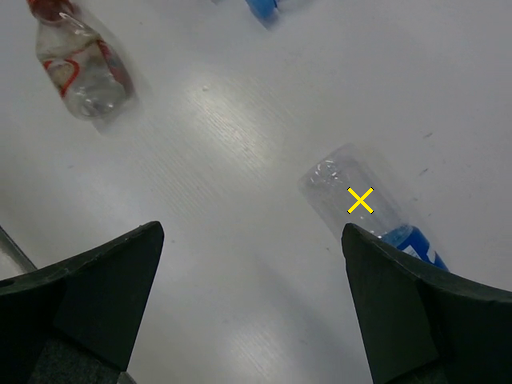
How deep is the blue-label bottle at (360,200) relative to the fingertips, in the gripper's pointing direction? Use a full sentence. Measured along the approach axis, the fingertips are short of the blue-label bottle at (360,200) by 113 mm.
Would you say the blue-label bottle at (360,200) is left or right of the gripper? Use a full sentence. To reach the blue-label bottle at (360,200), the hand has to go right.
